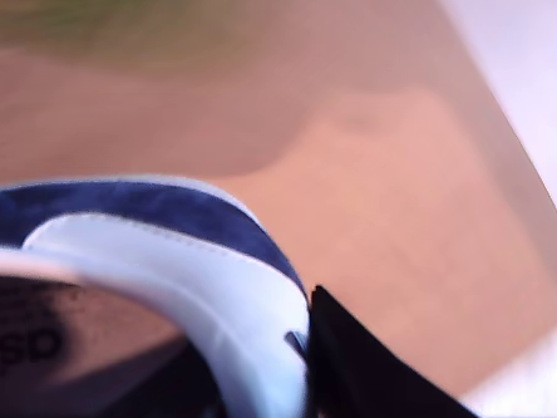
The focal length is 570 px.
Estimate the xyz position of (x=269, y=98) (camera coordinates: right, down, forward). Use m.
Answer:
(-0.005, -0.061, 0.313)

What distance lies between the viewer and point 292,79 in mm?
313

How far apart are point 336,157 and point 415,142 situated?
47mm

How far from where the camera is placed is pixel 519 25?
1.067 feet

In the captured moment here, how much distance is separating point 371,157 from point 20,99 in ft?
0.631

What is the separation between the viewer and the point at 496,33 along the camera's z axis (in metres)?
0.324

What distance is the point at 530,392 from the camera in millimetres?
348

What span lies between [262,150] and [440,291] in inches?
5.28

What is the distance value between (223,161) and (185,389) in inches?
9.17

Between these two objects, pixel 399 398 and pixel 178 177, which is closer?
pixel 399 398

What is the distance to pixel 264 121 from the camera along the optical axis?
0.314 meters

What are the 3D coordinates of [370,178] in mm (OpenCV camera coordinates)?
(53, -17, 326)

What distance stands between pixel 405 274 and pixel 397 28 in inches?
5.55

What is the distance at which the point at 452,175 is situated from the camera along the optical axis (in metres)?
0.331

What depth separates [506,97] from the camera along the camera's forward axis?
328 millimetres

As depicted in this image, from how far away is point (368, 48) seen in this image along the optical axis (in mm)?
316

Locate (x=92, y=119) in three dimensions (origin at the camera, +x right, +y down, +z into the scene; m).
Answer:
(-0.099, -0.048, 0.302)

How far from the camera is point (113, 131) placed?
0.304 metres

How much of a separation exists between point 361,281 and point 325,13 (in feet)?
0.503

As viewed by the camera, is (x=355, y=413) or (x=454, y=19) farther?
(x=454, y=19)

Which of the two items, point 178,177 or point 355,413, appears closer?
point 355,413
